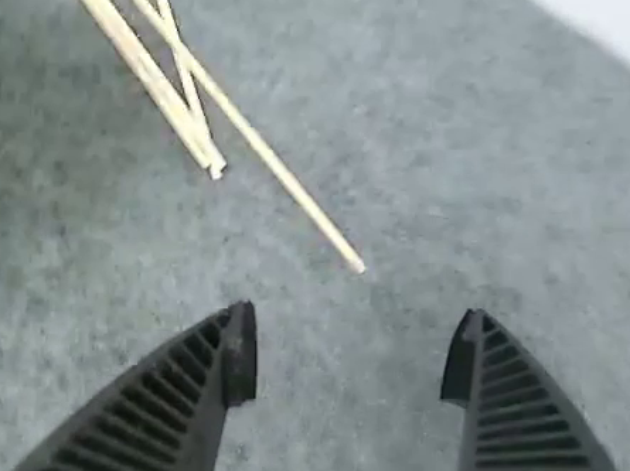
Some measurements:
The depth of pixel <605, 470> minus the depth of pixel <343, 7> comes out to -28 cm.
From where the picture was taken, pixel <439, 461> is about 31 cm away.
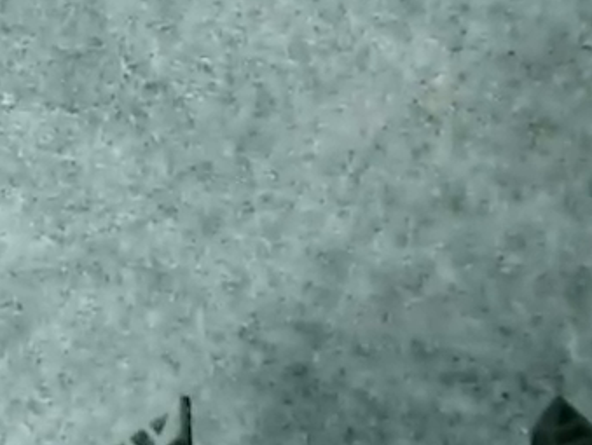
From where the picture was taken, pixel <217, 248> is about 12 cm away.
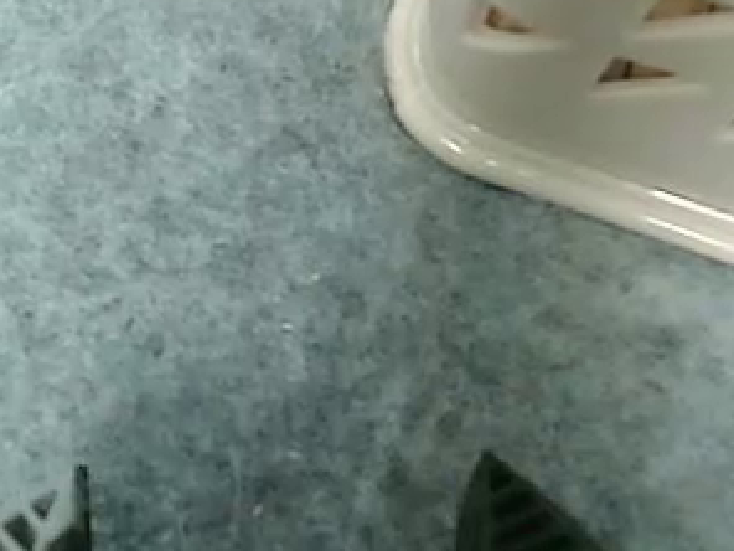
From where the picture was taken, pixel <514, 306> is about 16 cm away.
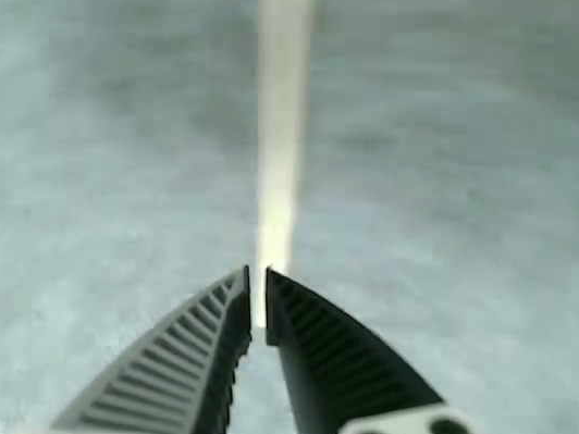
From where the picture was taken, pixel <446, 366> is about 17 cm away.
